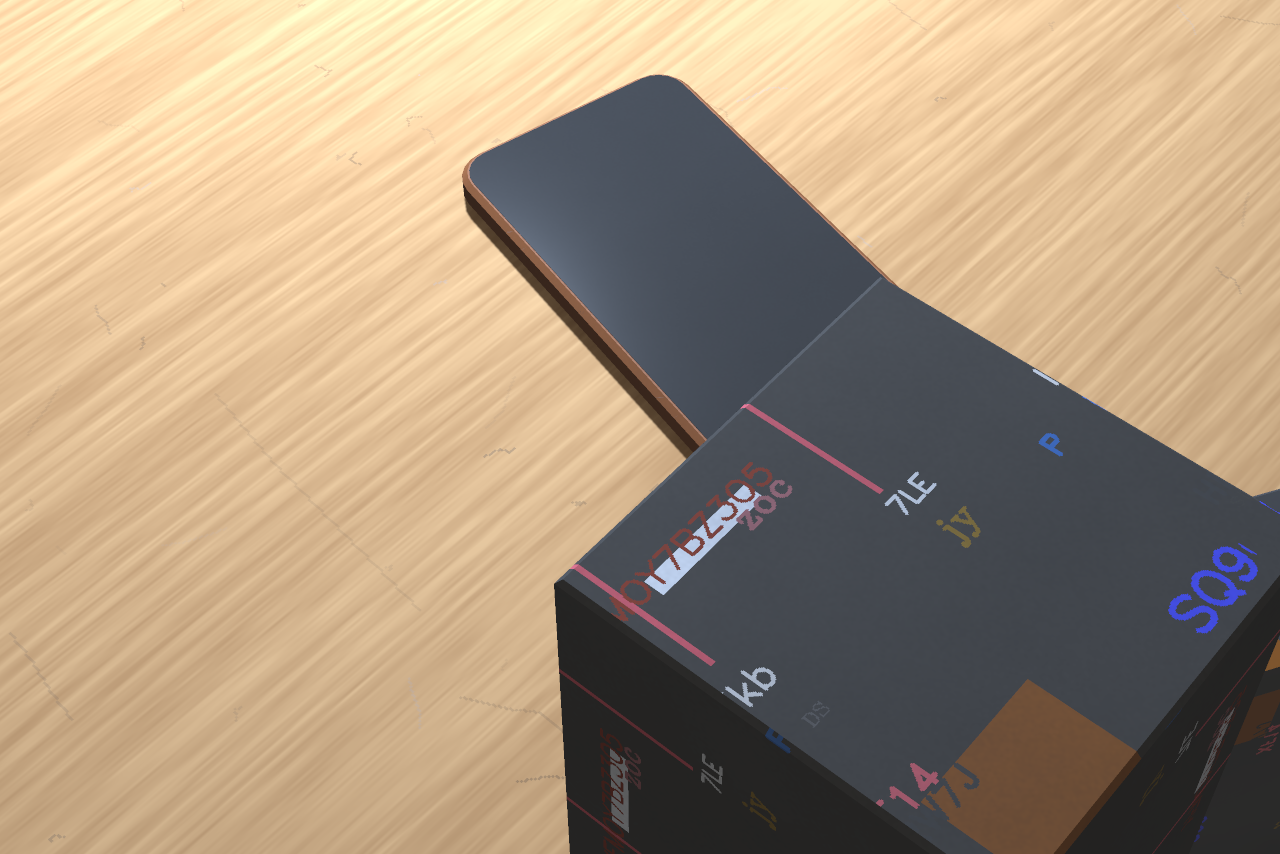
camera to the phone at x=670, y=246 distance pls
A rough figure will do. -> 56 centimeters.
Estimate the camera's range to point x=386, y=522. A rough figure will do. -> 51 centimeters.
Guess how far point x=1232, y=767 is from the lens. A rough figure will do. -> 40 centimeters.
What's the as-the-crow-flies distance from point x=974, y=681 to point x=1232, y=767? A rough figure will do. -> 17 centimeters.
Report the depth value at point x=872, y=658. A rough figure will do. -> 26 centimeters.
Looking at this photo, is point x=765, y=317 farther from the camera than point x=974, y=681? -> Yes.
